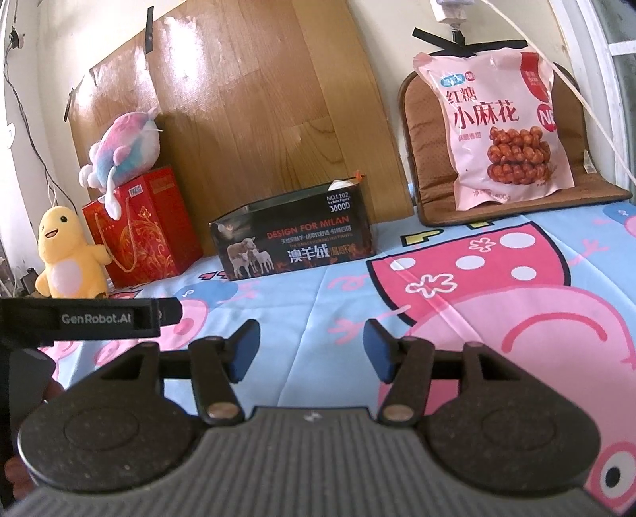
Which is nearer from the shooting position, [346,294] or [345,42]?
[346,294]

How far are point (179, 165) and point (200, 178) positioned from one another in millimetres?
57

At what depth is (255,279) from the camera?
371mm

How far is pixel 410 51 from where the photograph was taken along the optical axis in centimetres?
38.4

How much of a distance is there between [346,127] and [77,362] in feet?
1.689

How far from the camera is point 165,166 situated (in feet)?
1.680

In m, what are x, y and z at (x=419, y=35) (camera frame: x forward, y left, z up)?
(0.367, -0.181, 0.363)

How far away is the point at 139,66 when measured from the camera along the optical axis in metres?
0.466

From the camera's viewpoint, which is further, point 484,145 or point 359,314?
point 484,145

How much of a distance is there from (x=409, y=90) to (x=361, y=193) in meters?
0.238

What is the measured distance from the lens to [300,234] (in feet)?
1.129

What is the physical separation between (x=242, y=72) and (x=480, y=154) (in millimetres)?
407

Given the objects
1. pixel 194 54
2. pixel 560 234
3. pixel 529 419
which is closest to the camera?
pixel 529 419

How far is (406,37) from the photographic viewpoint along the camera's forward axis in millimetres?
375

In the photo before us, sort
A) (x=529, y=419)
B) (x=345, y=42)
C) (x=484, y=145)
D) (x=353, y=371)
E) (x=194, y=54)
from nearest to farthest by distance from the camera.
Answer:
1. (x=529, y=419)
2. (x=353, y=371)
3. (x=484, y=145)
4. (x=345, y=42)
5. (x=194, y=54)

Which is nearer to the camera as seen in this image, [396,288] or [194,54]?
[396,288]

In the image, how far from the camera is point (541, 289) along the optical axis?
0.568 ft

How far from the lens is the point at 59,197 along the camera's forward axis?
0.636 m

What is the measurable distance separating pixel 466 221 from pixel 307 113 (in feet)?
0.985

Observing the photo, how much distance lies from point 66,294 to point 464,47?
2.786ft

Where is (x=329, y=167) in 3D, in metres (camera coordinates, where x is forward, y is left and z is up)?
(0.495, -0.034, 0.150)

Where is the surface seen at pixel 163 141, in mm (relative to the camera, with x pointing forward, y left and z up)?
(530, 303, 236)

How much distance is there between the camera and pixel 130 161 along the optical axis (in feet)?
1.440
